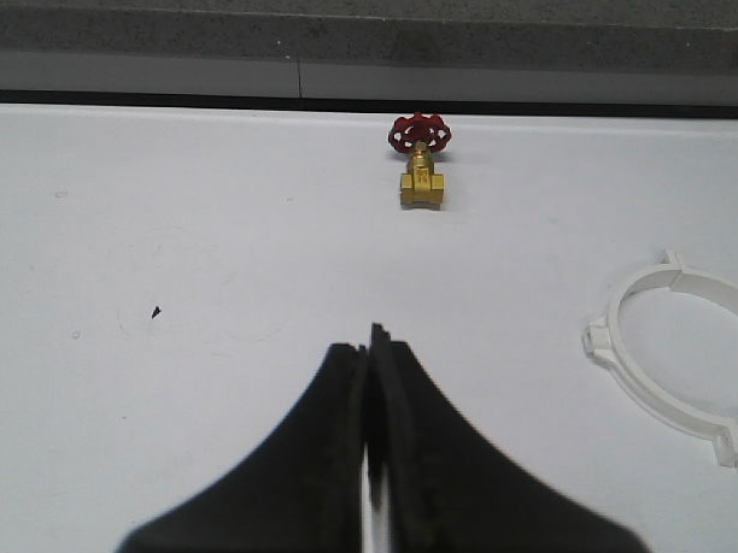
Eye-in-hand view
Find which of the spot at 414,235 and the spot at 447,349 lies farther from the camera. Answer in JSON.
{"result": "spot at 414,235"}

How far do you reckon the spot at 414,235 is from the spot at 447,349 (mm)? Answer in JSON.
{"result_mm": 102}

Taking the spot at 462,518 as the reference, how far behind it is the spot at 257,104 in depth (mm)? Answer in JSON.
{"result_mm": 489}

